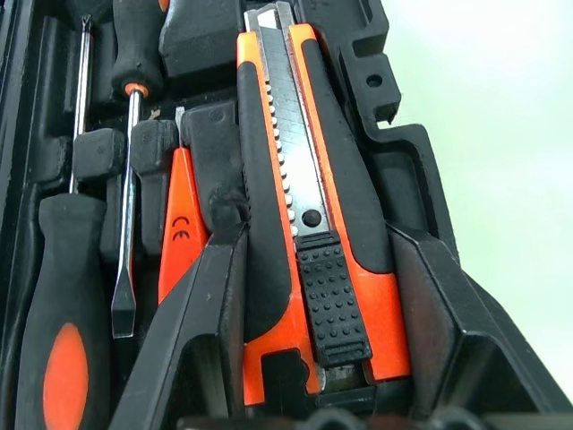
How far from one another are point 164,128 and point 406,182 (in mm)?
84

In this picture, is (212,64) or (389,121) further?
(212,64)

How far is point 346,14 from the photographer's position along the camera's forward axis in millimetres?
125

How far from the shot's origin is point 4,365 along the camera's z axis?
0.10 m

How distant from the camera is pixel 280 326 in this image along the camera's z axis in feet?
0.29

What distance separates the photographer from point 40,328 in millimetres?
103

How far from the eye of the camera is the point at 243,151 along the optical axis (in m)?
0.12

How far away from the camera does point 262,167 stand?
11.3 cm

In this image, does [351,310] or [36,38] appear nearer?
[351,310]

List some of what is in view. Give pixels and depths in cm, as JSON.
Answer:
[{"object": "utility knife", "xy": [313, 205], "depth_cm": 10.6}, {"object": "small orange tester", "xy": [180, 224], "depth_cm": 11.1}]

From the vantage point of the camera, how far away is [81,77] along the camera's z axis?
0.477ft

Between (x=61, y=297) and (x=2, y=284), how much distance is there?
2.6cm

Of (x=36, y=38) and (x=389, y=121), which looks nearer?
(x=389, y=121)

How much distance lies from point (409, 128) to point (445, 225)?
0.03 metres

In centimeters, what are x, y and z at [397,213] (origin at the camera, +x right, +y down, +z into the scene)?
(3.0, -0.1, 9.5)

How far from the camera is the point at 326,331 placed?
87 mm

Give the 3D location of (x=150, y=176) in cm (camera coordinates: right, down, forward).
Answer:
(-4.6, -1.4, 12.0)
